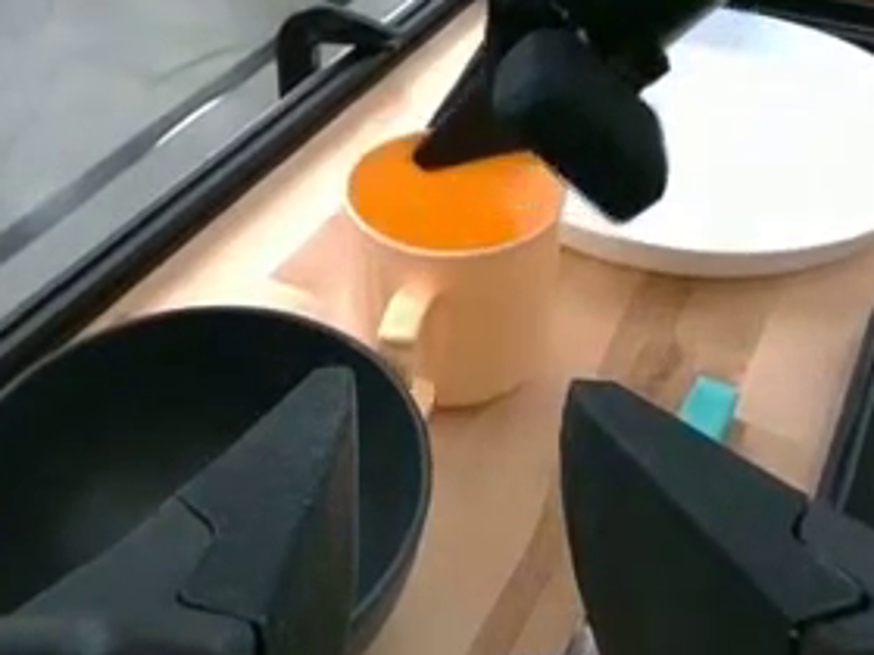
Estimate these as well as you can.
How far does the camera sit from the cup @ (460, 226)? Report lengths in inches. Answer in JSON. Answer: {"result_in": 16.8}
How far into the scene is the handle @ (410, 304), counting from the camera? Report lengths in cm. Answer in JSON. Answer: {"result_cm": 37.1}
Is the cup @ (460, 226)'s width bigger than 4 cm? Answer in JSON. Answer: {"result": true}
